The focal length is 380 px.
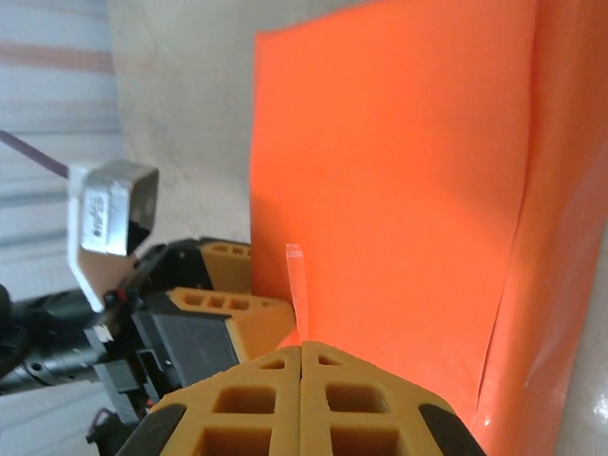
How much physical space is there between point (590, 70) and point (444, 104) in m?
0.034

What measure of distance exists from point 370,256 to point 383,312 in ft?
0.071

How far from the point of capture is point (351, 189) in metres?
0.143

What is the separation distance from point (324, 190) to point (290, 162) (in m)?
0.026

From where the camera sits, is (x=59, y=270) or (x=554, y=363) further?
(x=59, y=270)

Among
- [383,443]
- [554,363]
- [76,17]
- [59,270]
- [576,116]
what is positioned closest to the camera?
[383,443]

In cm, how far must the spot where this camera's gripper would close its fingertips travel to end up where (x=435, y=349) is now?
5.5

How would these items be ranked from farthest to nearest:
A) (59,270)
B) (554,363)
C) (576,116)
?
(59,270) > (554,363) > (576,116)

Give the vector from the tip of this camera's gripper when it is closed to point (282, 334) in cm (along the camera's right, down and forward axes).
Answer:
(-1.1, 2.4, 10.5)

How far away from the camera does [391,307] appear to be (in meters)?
0.137

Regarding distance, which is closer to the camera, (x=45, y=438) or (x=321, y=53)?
(x=321, y=53)

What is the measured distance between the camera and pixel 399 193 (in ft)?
0.414

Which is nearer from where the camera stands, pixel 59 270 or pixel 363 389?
pixel 363 389

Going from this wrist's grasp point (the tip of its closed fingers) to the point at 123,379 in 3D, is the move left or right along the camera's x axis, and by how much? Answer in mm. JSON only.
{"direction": "left", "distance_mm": 91}

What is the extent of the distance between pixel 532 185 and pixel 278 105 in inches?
4.52

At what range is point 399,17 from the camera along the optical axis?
0.116 meters

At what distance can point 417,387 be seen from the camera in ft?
0.229

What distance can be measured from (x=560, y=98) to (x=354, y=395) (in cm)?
8.5

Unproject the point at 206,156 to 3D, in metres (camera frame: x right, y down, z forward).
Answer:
(-0.102, -0.074, 0.401)

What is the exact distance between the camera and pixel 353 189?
0.142 metres

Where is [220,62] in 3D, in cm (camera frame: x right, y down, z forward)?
(-7.5, -15.2, 34.5)

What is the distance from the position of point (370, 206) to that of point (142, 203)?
12.7 cm

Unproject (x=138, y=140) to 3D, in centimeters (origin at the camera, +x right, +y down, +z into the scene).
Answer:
(-25.5, -13.3, 58.0)

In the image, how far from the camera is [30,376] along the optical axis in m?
0.214

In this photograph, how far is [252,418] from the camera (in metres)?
0.060

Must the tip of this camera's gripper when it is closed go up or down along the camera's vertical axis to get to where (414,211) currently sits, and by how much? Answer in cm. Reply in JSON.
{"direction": "up", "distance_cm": 3.9}

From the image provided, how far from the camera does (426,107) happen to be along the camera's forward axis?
0.375ft
